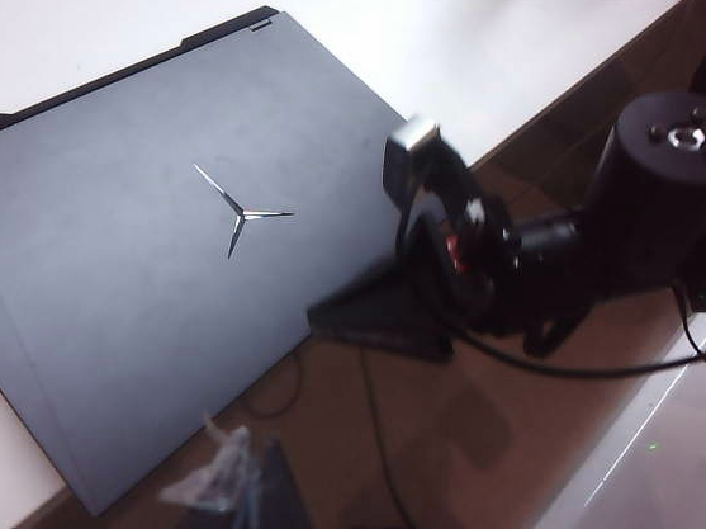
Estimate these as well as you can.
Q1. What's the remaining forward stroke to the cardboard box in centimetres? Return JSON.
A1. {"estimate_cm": null}

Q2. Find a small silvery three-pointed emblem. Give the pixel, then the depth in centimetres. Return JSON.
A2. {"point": [237, 212], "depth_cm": 41.0}

